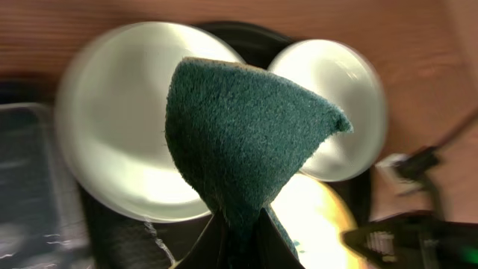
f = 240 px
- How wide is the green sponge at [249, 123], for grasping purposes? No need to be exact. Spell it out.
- six centimetres
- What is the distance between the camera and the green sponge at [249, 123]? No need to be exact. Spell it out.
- eight centimetres
